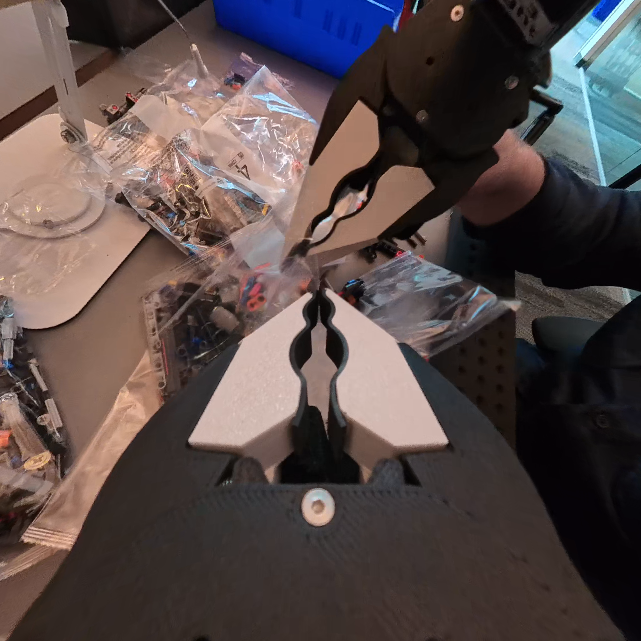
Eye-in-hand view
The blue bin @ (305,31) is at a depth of 41.7 cm.
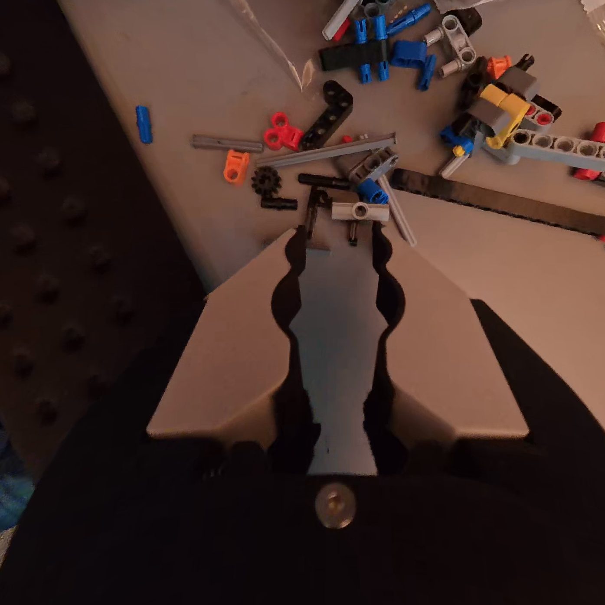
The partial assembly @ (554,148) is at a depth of 12.2 cm.
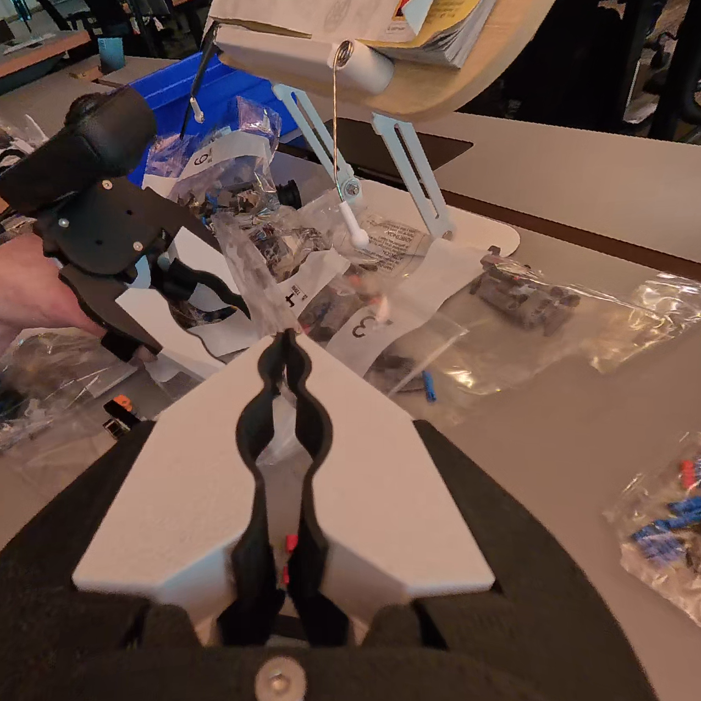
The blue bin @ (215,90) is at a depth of 57.9 cm.
